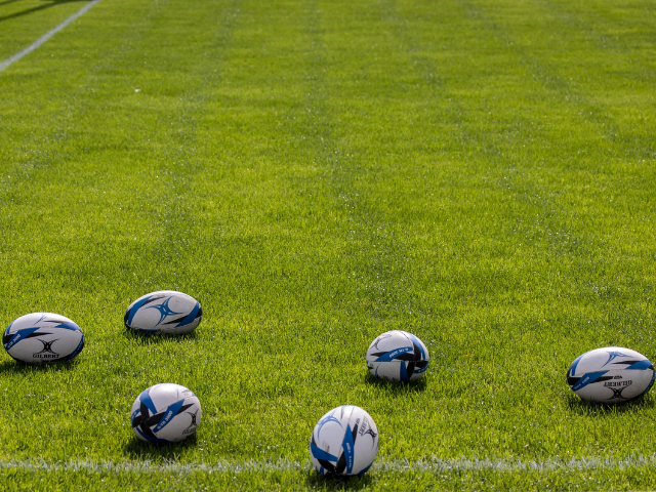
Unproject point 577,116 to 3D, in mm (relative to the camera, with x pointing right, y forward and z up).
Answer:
(5408, 14438, 2809)

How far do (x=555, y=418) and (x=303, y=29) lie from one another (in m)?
18.6

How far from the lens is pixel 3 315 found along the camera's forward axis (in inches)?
272

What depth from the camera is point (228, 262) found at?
8359 millimetres

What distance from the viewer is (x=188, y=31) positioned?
853 inches

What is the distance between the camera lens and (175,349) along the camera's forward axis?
6293 millimetres

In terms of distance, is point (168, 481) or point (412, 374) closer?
point (168, 481)

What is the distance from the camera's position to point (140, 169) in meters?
11.6

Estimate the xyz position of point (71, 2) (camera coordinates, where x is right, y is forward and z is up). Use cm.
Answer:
(-1037, 2692, 984)

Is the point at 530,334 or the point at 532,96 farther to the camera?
the point at 532,96

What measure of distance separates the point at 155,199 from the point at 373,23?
14.5 meters

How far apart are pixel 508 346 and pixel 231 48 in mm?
15600

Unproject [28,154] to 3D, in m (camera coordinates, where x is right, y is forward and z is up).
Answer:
(-5.50, 12.23, 1.68)

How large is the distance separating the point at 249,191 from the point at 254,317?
13.6 feet

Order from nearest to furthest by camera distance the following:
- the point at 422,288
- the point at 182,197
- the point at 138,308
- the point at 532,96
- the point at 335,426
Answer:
the point at 335,426 → the point at 138,308 → the point at 422,288 → the point at 182,197 → the point at 532,96

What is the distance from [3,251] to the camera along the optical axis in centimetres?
860

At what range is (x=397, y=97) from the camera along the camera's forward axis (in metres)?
15.8

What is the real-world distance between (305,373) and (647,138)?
10.2 meters

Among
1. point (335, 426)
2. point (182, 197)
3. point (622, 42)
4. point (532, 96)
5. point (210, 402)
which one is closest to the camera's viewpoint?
point (335, 426)

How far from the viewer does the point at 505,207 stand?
10133 mm

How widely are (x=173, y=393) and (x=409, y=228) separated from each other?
5.24m

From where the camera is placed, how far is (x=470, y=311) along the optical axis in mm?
7176

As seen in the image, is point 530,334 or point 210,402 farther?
point 530,334
